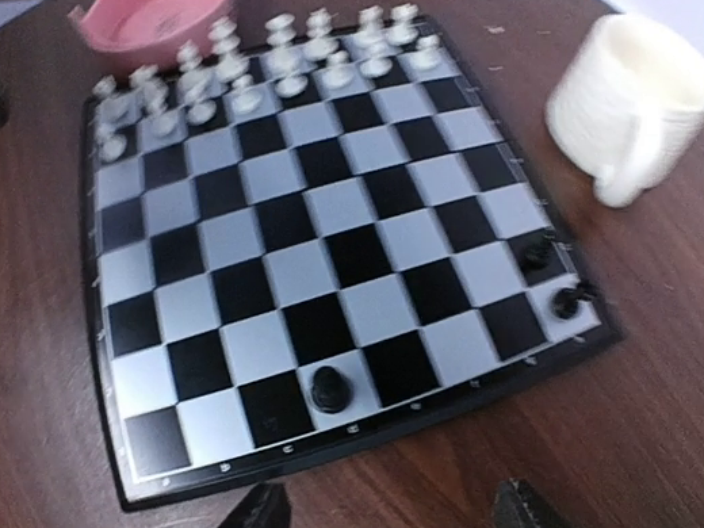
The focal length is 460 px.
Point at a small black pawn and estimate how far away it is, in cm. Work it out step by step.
Pixel: (331, 389)
Opposite edges: (331, 367), (331, 413)
Apparent size = 413 - 367 = 46 px
Real size ≈ 2.2 cm
Depth = focal length * real size / apparent size = 460 * 2.2 / 46 = 22.0 cm
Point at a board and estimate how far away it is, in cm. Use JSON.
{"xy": [345, 229], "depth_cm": 24.7}
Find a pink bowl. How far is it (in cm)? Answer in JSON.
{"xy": [159, 7], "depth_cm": 33.8}
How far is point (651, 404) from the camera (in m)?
0.234
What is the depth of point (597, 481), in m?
0.214
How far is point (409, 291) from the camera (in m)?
0.235
